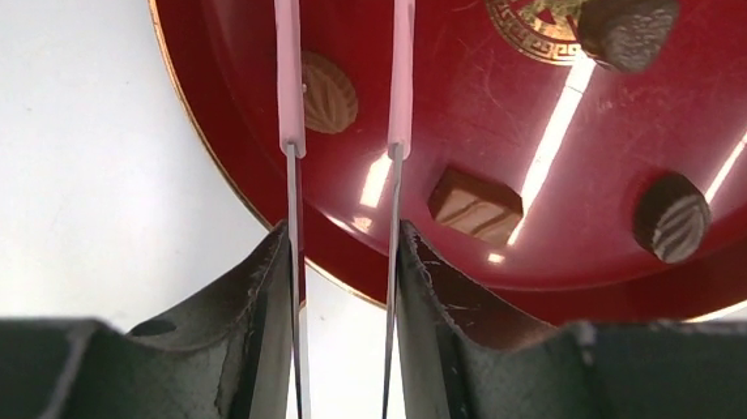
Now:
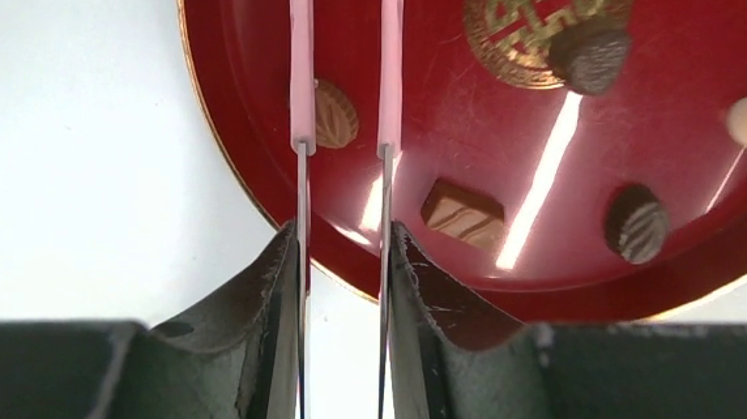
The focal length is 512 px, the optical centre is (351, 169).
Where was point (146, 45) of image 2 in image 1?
[112, 13]
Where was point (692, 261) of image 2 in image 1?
[732, 259]
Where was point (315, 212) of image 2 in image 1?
[307, 204]
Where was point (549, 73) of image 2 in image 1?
[577, 47]
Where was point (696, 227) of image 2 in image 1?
[737, 221]
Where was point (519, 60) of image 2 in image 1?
[544, 31]
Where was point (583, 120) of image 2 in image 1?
[614, 100]
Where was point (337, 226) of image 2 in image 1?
[331, 216]
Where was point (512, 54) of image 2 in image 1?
[537, 23]
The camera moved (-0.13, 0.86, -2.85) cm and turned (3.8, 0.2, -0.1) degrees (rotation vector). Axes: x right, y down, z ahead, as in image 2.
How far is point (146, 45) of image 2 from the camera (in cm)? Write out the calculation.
Same point in image 1: (112, 13)
Lens distortion: small
With the camera's turn undone = (112, 13) rotated by (-3.8, -0.2, 0.1) degrees = (114, 49)
Shift in x = 114 - 146 = -32 px
Pixels from centre = 114 - 351 = -237 px
Depth = (focal length · move right - pixels from centre · move ahead) / shift = (512 · (-0.13) - (-237) · (-2.85)) / (-32) = (-66.56 - 675.45) / (-32) = -742.01 / (-32) = 23.2 cm
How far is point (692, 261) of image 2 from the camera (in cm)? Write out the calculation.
Same point in image 1: (732, 259)
Lens distortion: small
With the camera's turn undone = (732, 259) rotated by (-3.8, -0.2, 0.1) degrees = (734, 295)
Shift in x = 734 - 692 = 42 px
Pixels from centre = 734 - 351 = 383 px
Depth = (focal length · move right - pixels from centre · move ahead) / shift = (512 · (-0.13) - 383 · (-2.85)) / 42 = (-66.56 - (-1091.55)) / 42 = 1024.99 / 42 = 24.4 cm
